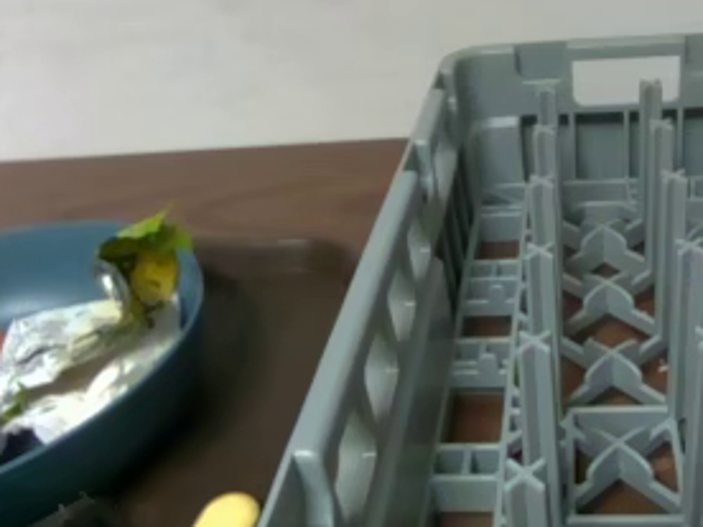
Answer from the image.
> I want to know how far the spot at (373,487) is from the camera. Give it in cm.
24.9
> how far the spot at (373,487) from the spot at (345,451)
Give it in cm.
2.8
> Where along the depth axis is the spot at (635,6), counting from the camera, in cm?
54.5
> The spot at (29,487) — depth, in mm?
312
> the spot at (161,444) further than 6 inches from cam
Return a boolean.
true
